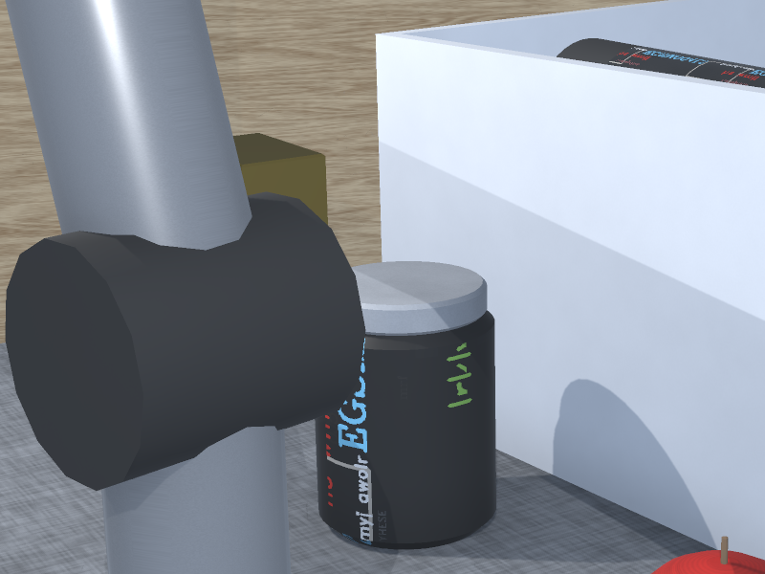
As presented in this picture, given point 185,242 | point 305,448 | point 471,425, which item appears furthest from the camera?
point 305,448

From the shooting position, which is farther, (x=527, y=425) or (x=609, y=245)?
(x=527, y=425)

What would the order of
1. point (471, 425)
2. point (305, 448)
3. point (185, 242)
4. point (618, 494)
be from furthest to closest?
point (305, 448) → point (618, 494) → point (471, 425) → point (185, 242)

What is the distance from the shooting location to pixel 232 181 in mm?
511

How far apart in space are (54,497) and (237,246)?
40.3 centimetres

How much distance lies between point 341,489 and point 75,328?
1.053 ft

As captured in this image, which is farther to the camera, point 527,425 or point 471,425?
point 527,425

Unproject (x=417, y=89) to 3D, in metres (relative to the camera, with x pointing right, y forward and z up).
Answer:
(0.019, 0.916, 0.110)

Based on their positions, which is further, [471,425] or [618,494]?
[618,494]

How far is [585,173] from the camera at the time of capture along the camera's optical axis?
2.667 feet

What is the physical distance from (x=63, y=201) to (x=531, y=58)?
1.242 ft

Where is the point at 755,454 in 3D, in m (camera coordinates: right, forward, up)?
(0.170, 0.751, -0.076)

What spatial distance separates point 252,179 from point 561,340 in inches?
71.42

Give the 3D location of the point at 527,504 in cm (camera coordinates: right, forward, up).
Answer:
(7.4, 84.1, -11.1)

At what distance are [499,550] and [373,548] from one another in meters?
0.061

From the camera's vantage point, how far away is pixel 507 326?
888 mm

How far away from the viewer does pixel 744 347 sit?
29.34 inches

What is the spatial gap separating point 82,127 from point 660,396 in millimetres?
390

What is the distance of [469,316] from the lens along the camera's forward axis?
2.537 feet

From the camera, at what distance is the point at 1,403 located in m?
1.011

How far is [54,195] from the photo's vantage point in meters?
0.511

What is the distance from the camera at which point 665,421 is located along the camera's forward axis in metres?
0.798

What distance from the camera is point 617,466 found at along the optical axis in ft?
2.733
